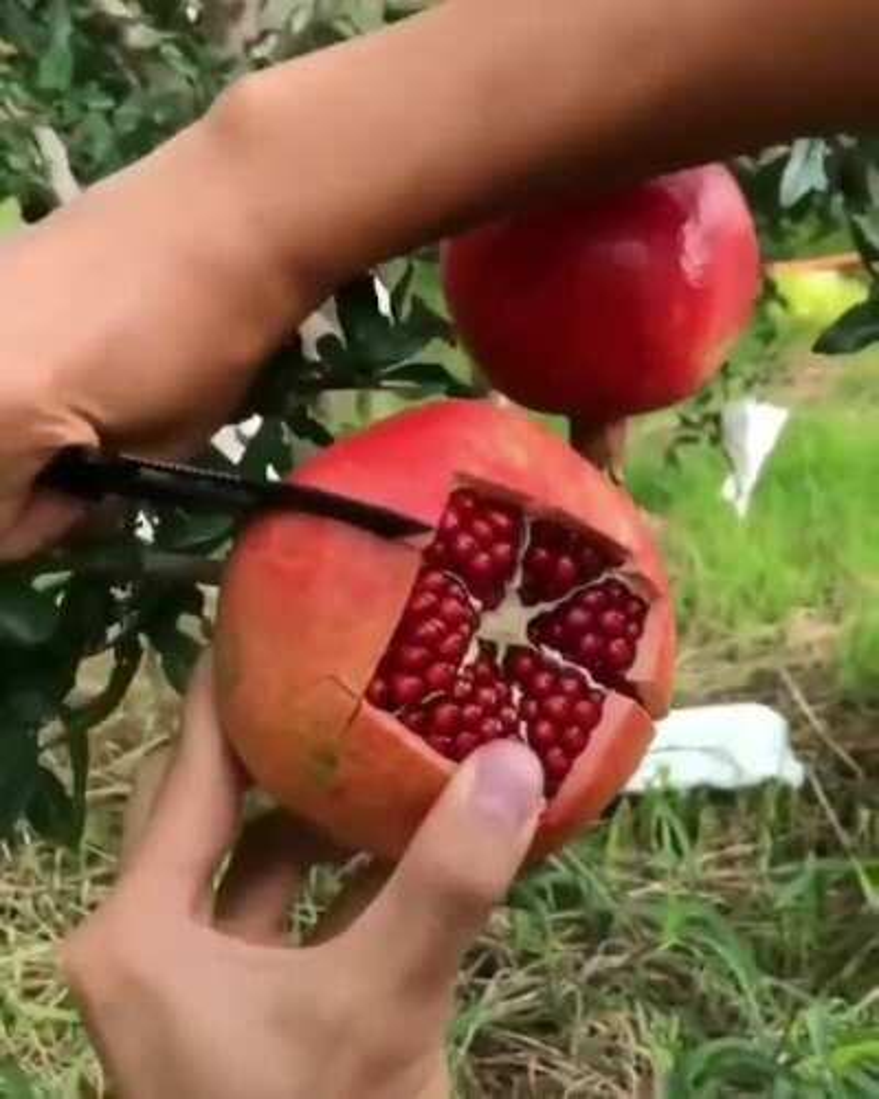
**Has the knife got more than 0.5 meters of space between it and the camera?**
Yep

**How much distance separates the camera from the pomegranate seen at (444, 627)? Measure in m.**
Around 1.039 meters

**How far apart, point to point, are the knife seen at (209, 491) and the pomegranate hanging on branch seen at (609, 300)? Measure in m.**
Around 0.153 meters

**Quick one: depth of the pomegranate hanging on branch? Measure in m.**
Around 1.130 meters

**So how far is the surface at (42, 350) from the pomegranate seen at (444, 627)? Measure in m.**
Around 0.127 meters

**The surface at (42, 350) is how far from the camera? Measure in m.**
Around 1.032 meters

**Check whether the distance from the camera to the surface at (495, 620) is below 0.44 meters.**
Nope

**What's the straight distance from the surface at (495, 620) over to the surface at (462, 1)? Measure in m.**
Around 0.164 meters

